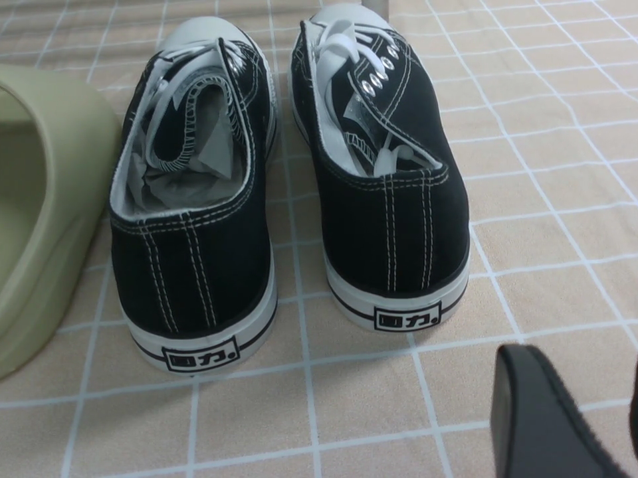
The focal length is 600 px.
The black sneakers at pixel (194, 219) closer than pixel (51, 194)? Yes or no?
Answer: yes
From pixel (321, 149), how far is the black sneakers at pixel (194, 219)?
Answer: Just about 6.1 cm.
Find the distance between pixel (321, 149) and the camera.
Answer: Its depth is about 25.0 cm.
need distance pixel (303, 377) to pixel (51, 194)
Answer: 13.3 cm
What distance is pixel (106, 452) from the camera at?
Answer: It's roughly 24.6 cm from the lens.
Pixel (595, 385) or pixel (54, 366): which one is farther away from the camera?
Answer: I think pixel (54, 366).
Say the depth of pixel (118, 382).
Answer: Estimated at 27.1 cm.
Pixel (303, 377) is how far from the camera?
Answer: Close to 26.1 cm.
